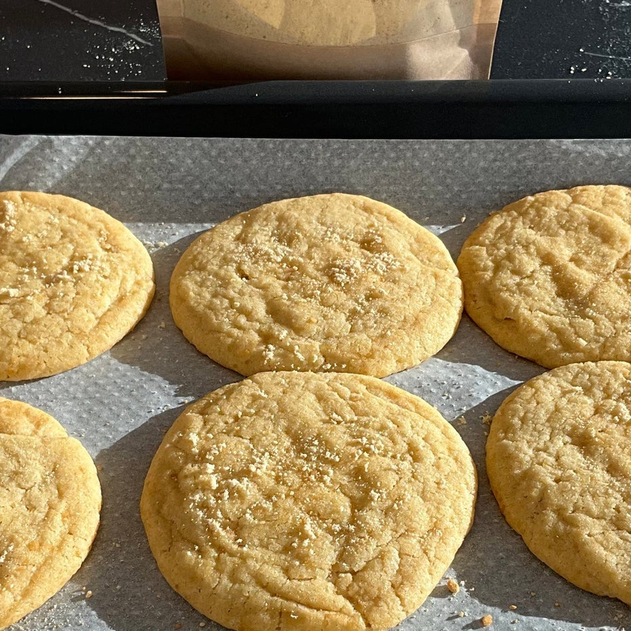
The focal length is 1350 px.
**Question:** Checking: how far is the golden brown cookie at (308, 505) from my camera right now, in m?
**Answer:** Roughly 0.36m from the viewpoint.

